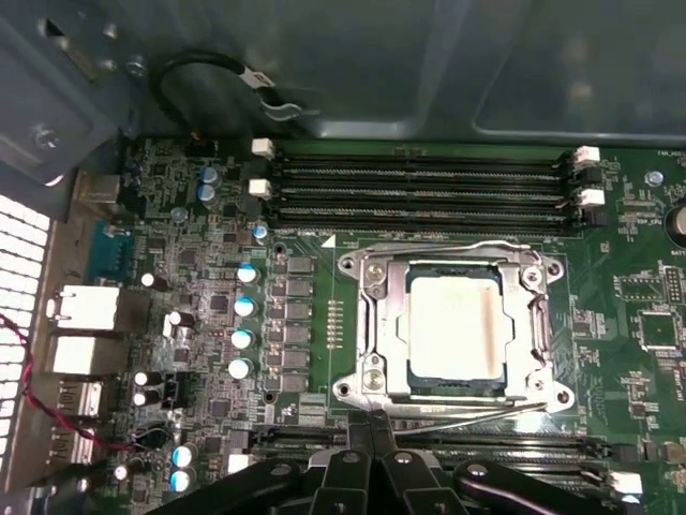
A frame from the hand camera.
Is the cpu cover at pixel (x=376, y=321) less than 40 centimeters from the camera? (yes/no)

yes

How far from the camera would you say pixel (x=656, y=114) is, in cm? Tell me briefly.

The depth of pixel (x=656, y=114) is 18.3 centimeters.

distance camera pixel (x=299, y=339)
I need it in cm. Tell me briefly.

Pixel (x=299, y=339) lies at roughly 18.3 centimeters from the camera.

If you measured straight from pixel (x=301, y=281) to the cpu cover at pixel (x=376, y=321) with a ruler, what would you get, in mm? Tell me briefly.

The real-world distance between pixel (x=301, y=281) and the cpu cover at pixel (x=376, y=321) is approximately 37 millimeters.

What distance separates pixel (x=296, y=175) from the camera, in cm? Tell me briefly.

From the viewpoint of this photo, pixel (x=296, y=175) is 20.2 centimeters away.

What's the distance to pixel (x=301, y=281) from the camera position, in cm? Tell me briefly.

The camera sees pixel (x=301, y=281) at a depth of 18.8 centimeters.

